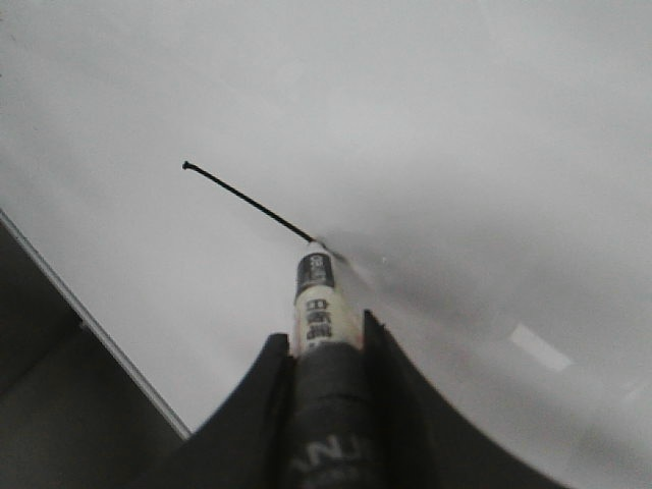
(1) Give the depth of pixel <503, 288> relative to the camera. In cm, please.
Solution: 15.6 cm.
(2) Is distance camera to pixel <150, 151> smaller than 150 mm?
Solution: No.
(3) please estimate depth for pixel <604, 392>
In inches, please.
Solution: 5.7 in.
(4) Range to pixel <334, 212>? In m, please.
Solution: 0.194 m.
